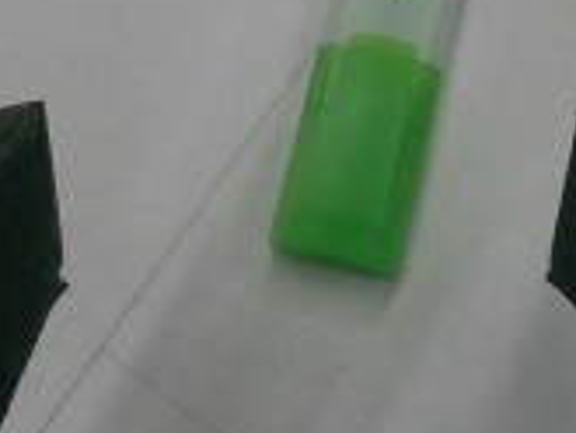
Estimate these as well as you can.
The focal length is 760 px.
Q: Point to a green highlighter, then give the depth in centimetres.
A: column 382, row 92, 14.3 cm
